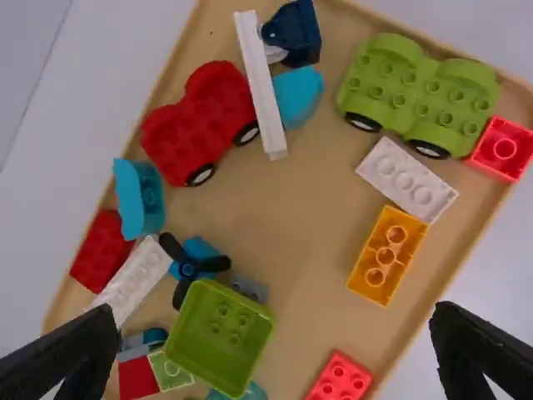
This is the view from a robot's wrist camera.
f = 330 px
the white block @ (252, 47) distance along gripper axis - 17.1 centimetres.
sideways move to the white block @ (252, 47) - Left: 1.5 centimetres.
Up/down (gripper camera) from the gripper's centerline to the white block @ (252, 47) - Up.
